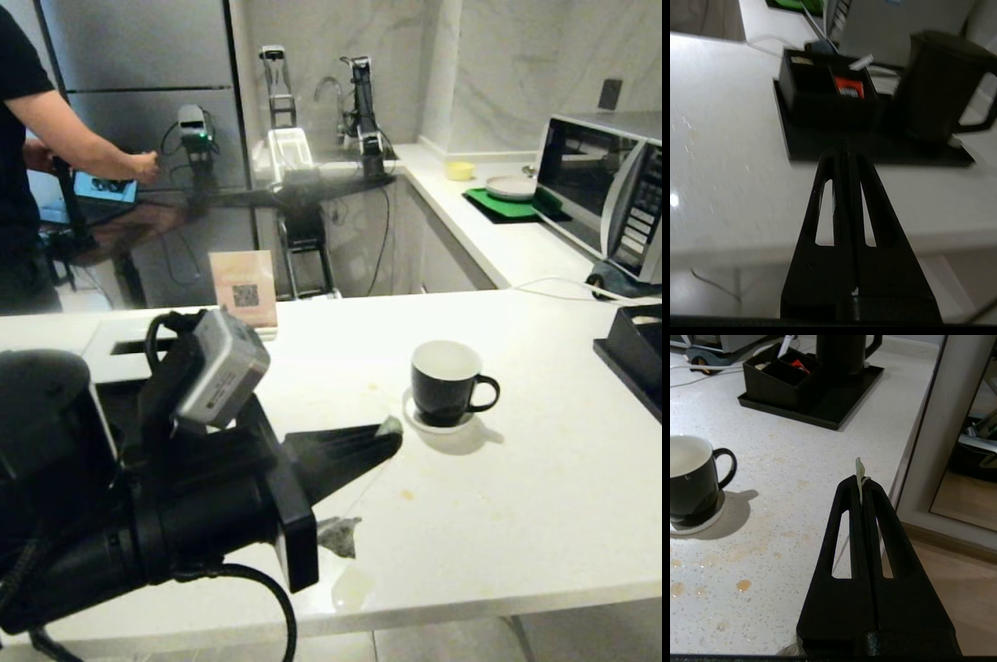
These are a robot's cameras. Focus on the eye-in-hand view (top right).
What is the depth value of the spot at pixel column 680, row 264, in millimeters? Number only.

282

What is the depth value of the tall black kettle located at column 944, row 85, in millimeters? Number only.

473

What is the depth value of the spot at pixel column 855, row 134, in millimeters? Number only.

532

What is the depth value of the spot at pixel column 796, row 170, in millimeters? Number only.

423

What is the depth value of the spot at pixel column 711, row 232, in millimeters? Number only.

310

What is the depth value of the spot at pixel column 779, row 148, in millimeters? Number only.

451

